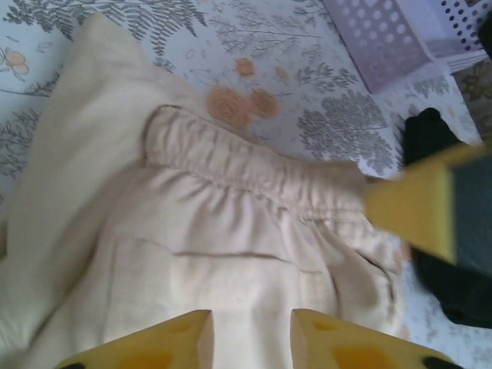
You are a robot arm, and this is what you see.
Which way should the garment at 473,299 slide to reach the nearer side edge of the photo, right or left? Right.
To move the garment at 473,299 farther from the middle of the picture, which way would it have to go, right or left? Right.
